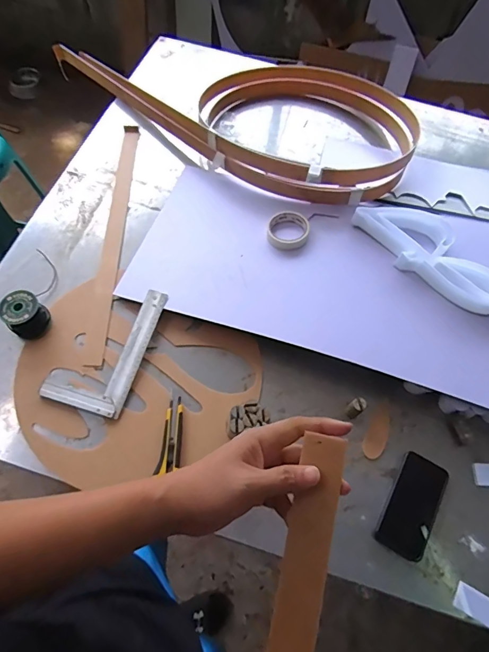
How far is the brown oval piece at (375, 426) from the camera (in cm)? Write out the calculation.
Edge pixels: (387, 401), (369, 460)
True size parallel to the image plane ~ 11.4 cm
Apparent size = sqrt((387 - 369)**2 + (460 - 401)**2) = 62 px
Focal length ~ 420 px
Distance from the camera = focal length * true size / apparent size = 420 * 11.4 / 62 = 77.2 cm
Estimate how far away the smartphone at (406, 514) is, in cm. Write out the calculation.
Edge pixels: (432, 461), (395, 552)
True size parallel to the image plane ~ 16.7 cm
Apparent size = sqrt((432 - 395)**2 + (552 - 461)**2) = 98 px
Distance from the camera = focal length * true size / apparent size = 420 * 16.7 / 98 = 71.6 cm
